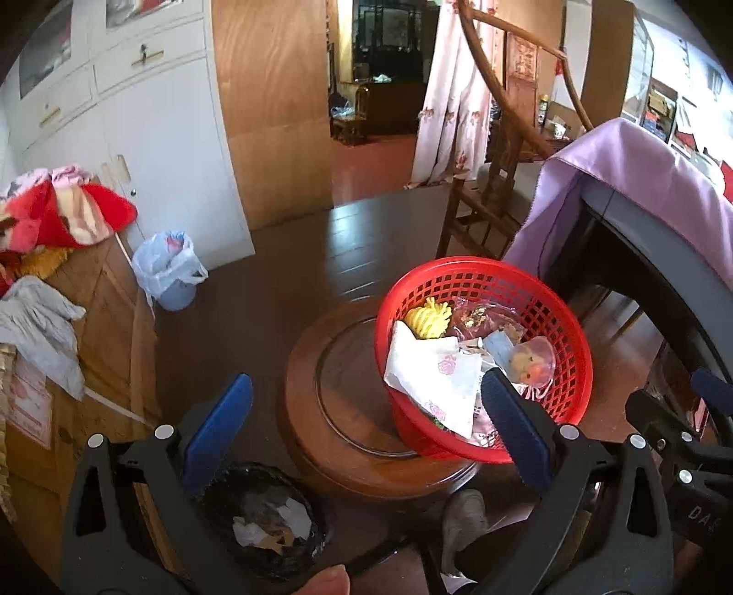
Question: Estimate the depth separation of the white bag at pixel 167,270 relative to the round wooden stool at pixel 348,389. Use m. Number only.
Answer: 0.374

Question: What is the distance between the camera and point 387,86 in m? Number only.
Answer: 2.485

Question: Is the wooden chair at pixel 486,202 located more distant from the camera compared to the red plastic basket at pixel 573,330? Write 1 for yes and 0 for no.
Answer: 1

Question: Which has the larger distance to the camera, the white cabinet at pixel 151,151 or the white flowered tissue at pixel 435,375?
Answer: white cabinet

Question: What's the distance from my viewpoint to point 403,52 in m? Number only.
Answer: 2.701

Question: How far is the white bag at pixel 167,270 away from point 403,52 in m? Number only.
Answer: 3.821

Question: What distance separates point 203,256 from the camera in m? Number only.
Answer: 1.027

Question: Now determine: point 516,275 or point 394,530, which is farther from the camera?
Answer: point 394,530

